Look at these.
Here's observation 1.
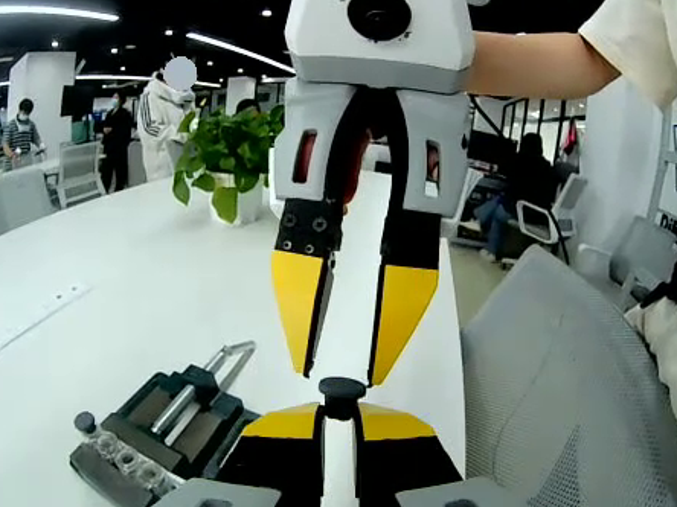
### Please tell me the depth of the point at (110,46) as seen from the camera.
3.527 meters

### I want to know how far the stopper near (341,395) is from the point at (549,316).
0.284 meters

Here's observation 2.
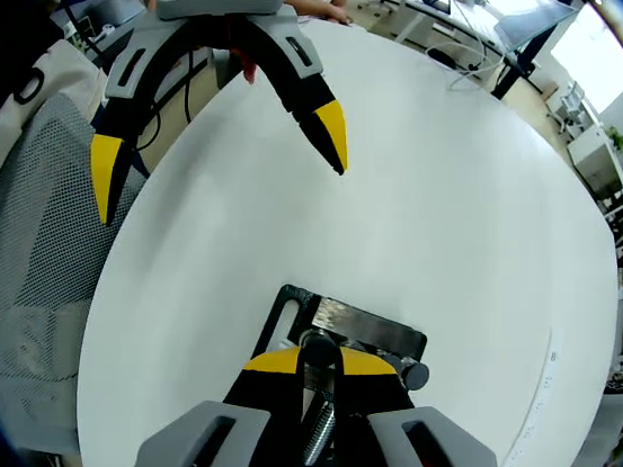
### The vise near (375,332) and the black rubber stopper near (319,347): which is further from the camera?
the vise

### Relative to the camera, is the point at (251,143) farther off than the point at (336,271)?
yes

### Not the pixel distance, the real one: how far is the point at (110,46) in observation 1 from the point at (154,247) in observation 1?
5.710 meters

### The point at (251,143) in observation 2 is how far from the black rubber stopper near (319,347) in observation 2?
0.208 meters

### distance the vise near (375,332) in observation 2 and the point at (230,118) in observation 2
0.265 meters

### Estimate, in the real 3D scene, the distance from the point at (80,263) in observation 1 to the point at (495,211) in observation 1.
2.865 meters

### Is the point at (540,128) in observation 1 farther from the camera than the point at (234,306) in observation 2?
yes

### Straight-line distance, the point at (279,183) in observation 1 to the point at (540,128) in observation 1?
5.389 meters

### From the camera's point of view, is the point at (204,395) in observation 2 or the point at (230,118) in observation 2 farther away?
the point at (230,118) in observation 2

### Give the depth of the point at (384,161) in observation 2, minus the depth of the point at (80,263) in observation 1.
-0.246 meters

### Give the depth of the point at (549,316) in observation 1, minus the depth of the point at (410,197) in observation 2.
0.054 meters

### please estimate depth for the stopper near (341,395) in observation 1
0.116 meters

